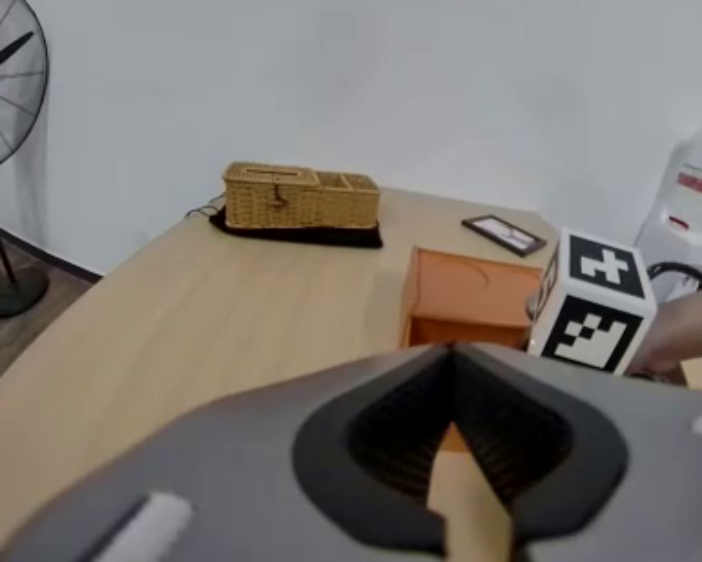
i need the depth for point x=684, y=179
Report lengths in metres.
0.560 metres
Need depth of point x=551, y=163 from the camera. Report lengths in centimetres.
74.7 centimetres
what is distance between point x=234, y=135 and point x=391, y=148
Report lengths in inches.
21.3 inches
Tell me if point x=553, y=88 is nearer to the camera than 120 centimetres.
yes
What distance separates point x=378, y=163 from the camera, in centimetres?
85.3 centimetres
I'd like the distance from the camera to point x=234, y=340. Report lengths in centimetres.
33.6 centimetres
